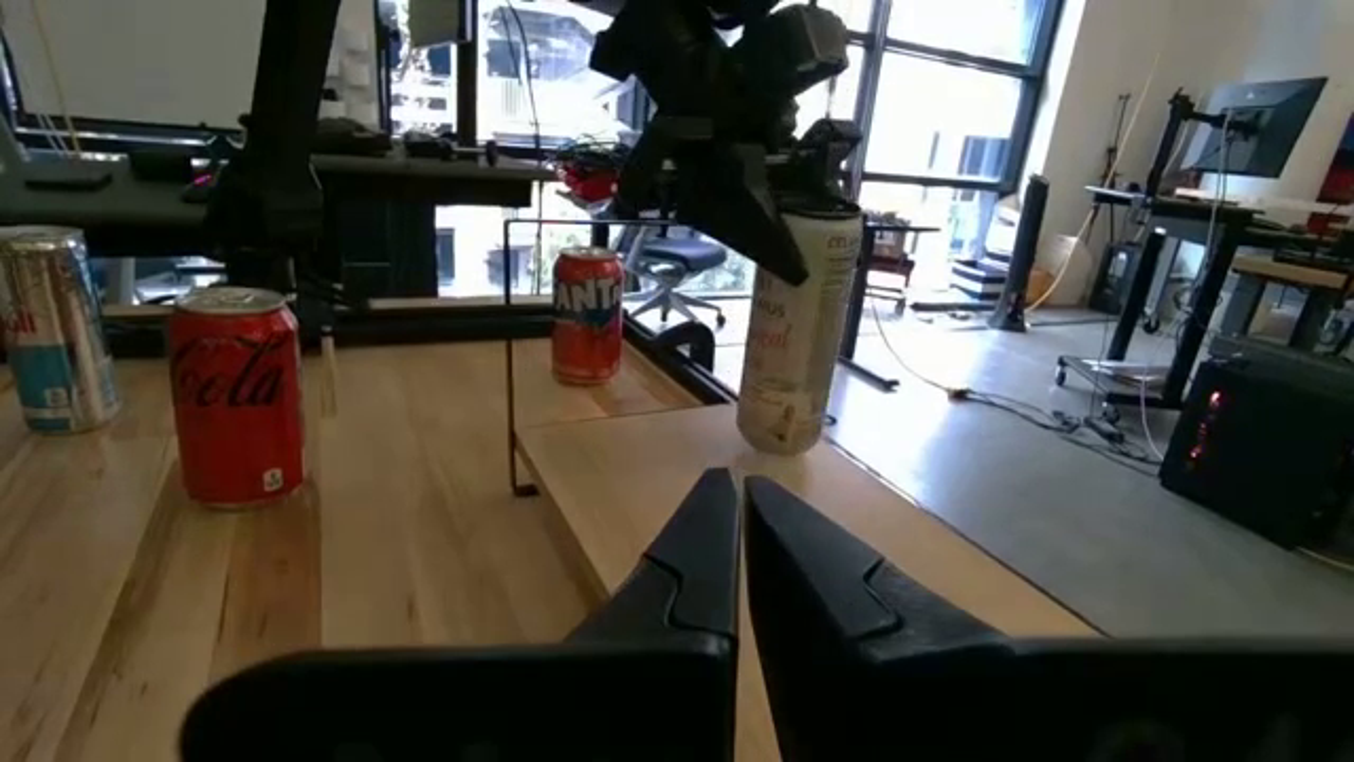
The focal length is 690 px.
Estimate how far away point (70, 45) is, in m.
2.383
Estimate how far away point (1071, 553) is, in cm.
205.3
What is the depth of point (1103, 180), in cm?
498.6
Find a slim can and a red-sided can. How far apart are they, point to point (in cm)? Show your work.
Slim can: at (796, 320), depth: about 39.1 cm
Red-sided can: at (233, 324), depth: about 37.2 cm
Offset in the image plane: about 31.0 cm
Depth offset = 39.1 - 37.2 = 1.9 cm
Distance = sqrt(offset in the image plane^2 + depth offset^2) = sqrt(31.0^2 + 1.9^2) = 31.1 cm
